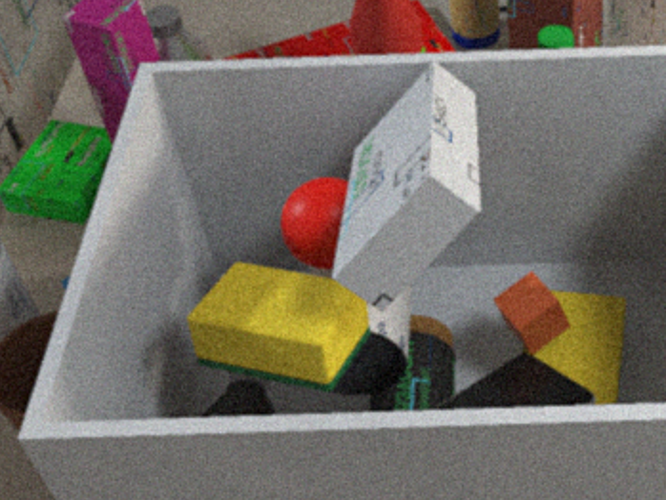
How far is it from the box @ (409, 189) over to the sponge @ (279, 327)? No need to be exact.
0.13 meters

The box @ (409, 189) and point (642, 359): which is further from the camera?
point (642, 359)

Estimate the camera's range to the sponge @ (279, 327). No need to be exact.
0.71 meters

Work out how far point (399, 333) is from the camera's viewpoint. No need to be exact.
0.78 meters

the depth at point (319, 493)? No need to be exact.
0.65 meters

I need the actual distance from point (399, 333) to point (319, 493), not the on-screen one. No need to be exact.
0.16 meters

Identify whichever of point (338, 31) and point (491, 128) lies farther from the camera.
point (338, 31)

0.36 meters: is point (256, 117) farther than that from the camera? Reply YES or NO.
YES

